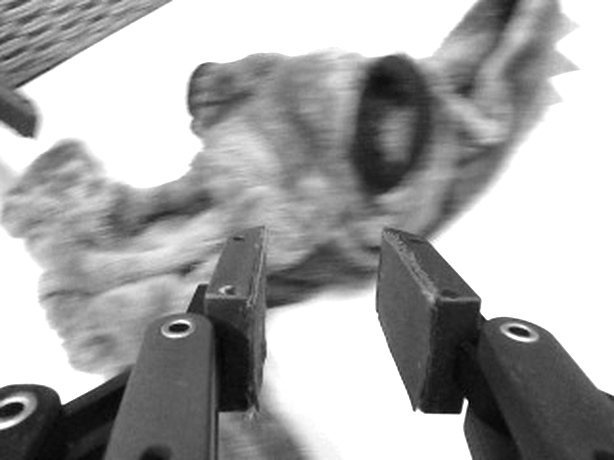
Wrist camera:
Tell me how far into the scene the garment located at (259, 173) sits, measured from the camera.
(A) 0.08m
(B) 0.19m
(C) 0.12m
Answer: B
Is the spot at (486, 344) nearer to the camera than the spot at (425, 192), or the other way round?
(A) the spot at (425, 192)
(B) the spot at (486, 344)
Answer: B
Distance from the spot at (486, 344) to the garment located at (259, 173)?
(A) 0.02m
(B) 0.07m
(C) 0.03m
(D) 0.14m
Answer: D
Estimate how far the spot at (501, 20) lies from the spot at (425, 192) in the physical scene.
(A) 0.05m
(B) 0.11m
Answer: B
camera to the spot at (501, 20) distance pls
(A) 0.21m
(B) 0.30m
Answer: A
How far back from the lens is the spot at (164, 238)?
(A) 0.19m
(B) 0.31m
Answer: A
